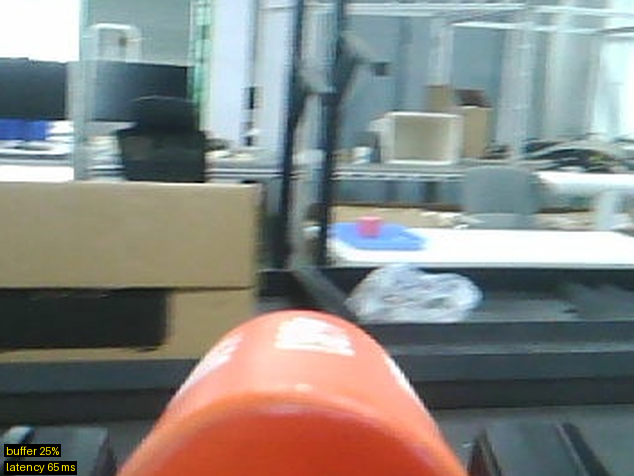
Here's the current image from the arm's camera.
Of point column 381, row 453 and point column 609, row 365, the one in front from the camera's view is point column 381, row 453.
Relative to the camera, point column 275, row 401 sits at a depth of 10 centimeters.
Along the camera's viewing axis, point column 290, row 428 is 10 centimeters out.
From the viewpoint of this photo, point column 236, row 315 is 107 centimeters away.
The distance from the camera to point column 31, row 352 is 101 centimeters.
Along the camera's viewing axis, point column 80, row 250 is 101 centimeters out.
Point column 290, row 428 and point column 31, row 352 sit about 98 centimeters from each other.
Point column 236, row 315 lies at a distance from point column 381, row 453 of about 98 centimeters.
